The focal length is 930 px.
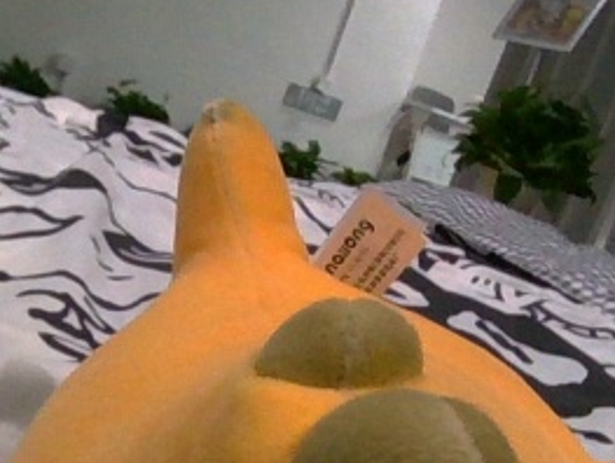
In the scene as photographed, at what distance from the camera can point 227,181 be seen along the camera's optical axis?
24.1 centimetres

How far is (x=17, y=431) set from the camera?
0.32m

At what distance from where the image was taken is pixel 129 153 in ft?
3.39

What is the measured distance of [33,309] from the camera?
45.3cm

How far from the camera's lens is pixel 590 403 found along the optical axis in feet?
2.24

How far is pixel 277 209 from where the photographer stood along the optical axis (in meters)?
0.24

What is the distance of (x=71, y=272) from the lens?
0.54 meters

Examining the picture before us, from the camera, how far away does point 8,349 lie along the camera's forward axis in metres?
0.39

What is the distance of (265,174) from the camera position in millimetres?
246

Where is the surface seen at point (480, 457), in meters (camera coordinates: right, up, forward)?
(0.015, -0.020, 0.082)
